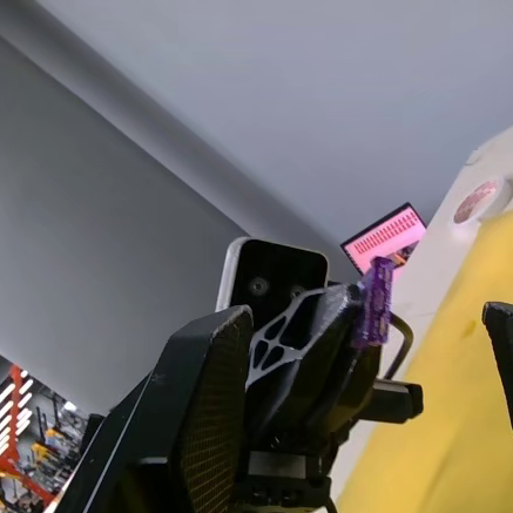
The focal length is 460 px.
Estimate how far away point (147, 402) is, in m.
0.065
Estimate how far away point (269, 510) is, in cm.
15.2
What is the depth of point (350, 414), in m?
0.123
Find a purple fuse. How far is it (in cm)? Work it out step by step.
Position in the image: (372, 325)
Edges: (369, 346), (380, 257)
Apparent size = √((380 - 369)² + (346 - 257)²) = 90 px
Physical size ≈ 1.9 cm
Distance = focal length · physical size / apparent size = 460 · 1.9 / 90 = 9.7 cm
